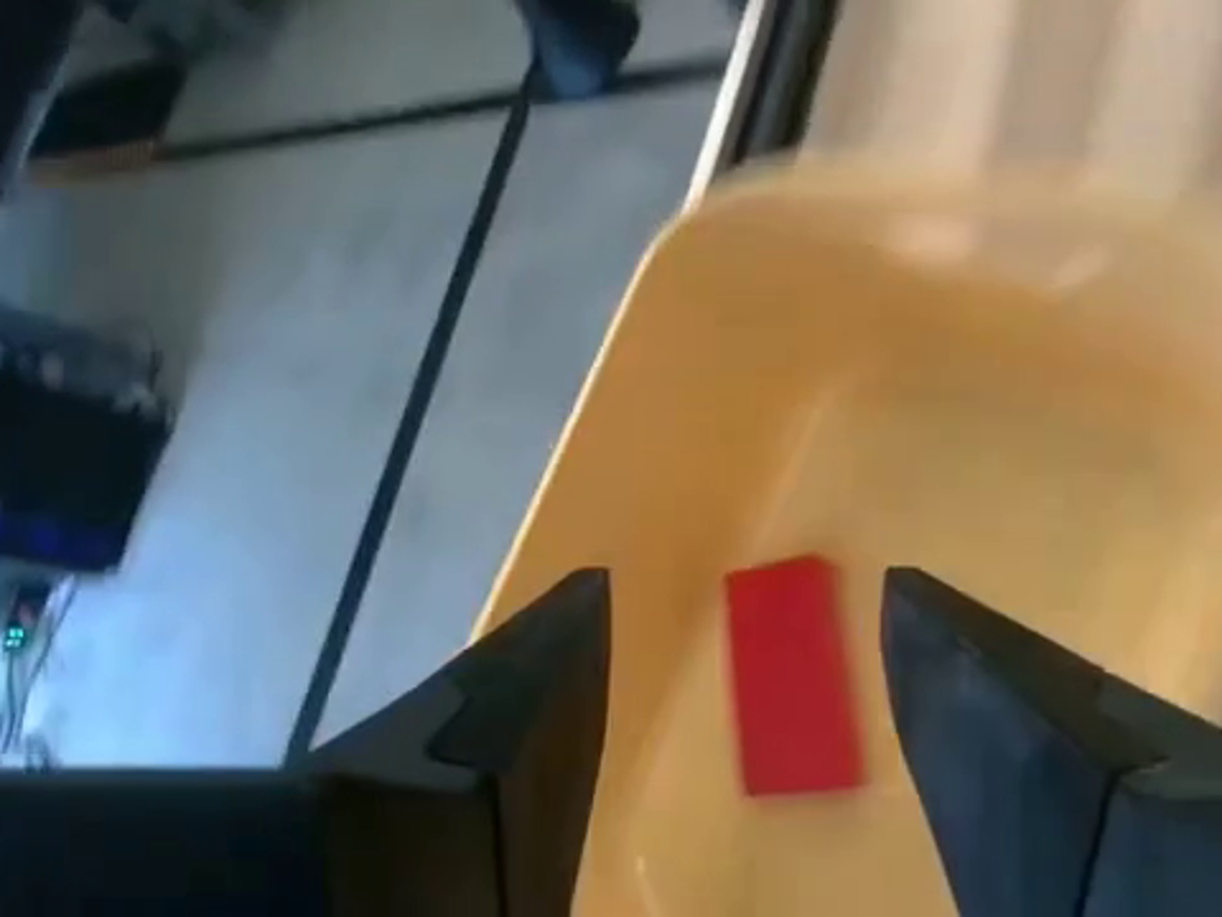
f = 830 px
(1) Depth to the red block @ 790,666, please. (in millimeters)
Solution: 217 mm
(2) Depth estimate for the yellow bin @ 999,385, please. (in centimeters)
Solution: 21.9 cm
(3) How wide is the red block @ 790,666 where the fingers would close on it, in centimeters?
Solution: 3.1 cm
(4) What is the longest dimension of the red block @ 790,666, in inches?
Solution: 2.3 in
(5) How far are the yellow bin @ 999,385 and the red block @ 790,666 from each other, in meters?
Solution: 0.093 m
